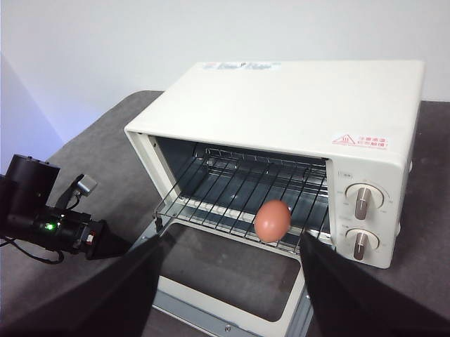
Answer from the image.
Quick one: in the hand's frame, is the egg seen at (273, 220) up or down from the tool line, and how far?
13.2 centimetres down
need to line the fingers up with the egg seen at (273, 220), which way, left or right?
right
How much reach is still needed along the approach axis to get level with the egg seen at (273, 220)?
23.8 centimetres
